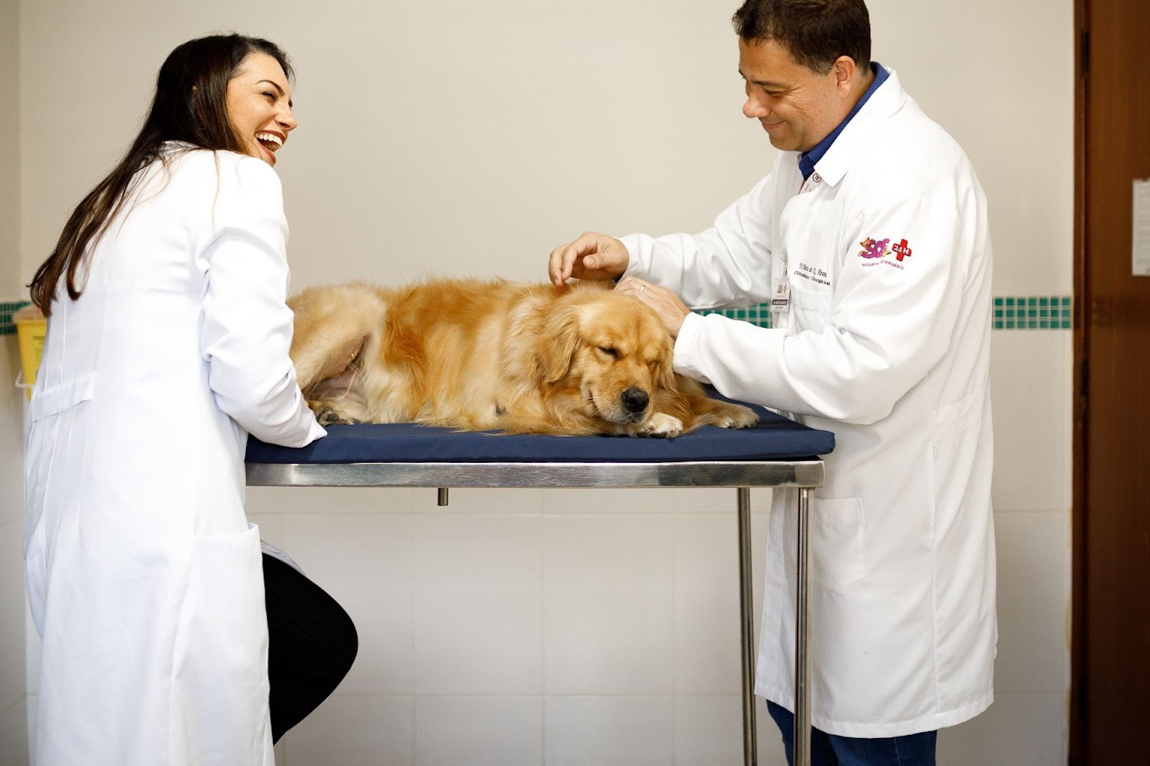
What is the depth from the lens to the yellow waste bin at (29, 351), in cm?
365.8
